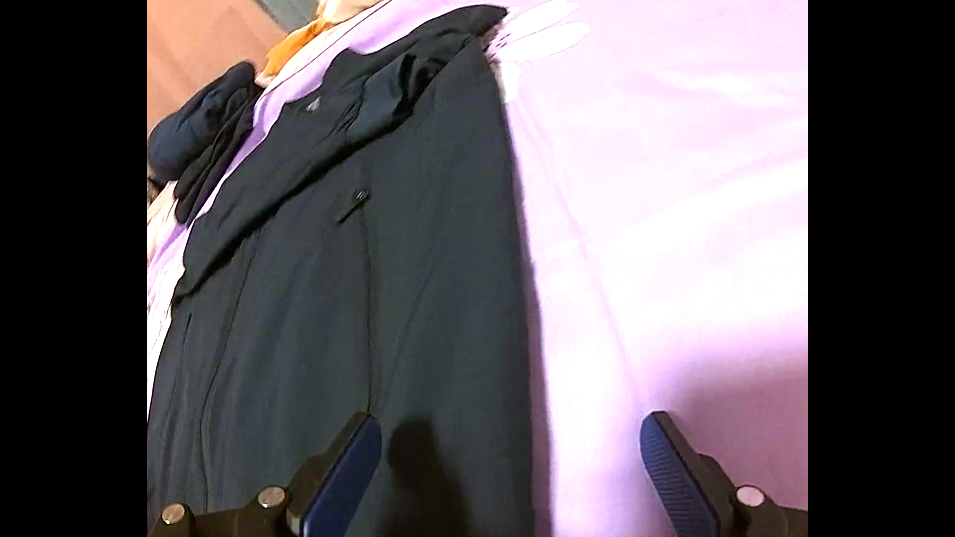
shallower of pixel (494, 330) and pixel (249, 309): pixel (494, 330)
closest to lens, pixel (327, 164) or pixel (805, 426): pixel (805, 426)
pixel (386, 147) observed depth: 10.8 inches
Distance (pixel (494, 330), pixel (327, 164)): 9.8 inches
